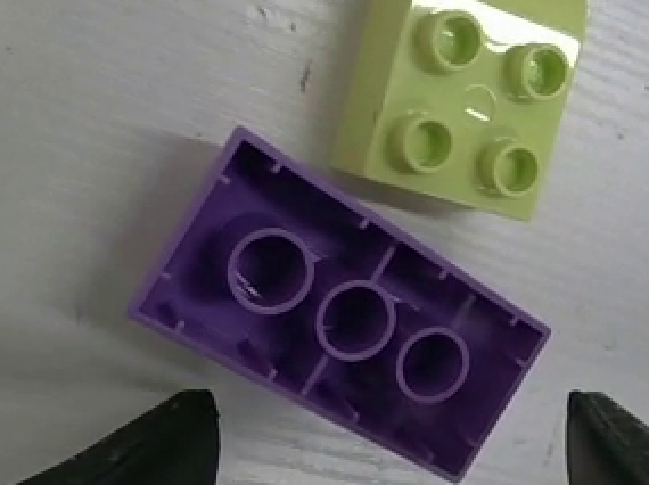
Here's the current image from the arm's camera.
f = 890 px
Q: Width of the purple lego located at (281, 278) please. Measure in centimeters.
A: It measures about 3.1 centimeters.
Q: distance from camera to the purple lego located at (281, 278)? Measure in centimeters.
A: About 13.5 centimeters from the camera.
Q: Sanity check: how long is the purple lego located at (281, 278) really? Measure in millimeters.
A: 62 millimeters end to end.
